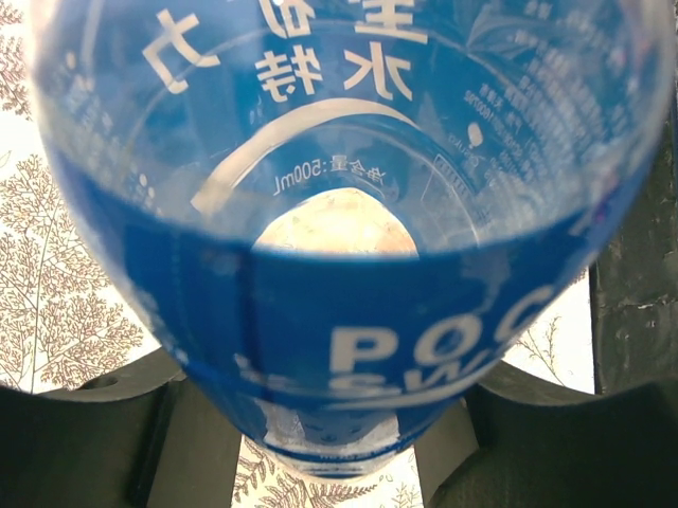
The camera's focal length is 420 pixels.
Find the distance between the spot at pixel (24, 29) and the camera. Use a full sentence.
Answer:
From the lens, the spot at pixel (24, 29) is about 19.5 centimetres away.
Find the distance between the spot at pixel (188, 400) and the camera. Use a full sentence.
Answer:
From the lens, the spot at pixel (188, 400) is about 8.1 centimetres away.
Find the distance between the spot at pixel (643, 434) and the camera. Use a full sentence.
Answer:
From the lens, the spot at pixel (643, 434) is about 3.8 centimetres away.
